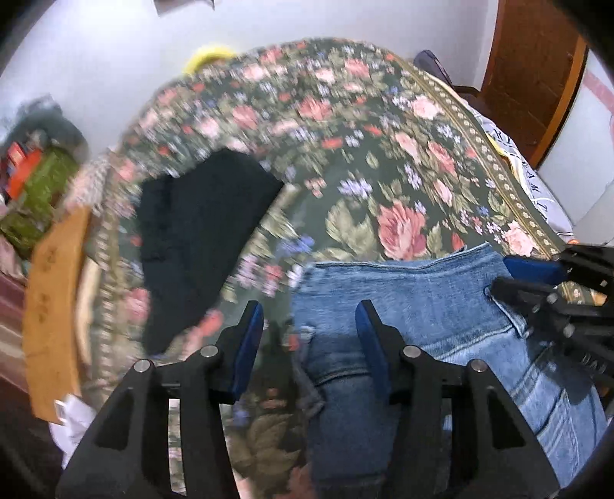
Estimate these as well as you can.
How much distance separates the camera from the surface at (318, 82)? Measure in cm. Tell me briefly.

Around 37.3 centimeters.

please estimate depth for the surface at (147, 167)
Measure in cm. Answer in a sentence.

I'd say 34.8 centimeters.

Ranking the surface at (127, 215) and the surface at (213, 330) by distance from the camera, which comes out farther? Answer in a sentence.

The surface at (127, 215) is the more distant one.

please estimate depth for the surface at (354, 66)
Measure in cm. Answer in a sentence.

Its depth is about 37.1 centimeters.

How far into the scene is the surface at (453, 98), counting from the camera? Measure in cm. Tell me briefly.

About 32.0 centimeters from the camera.

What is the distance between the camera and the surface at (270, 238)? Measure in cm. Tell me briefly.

About 19.1 centimeters.

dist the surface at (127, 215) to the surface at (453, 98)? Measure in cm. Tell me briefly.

About 62.1 centimeters.

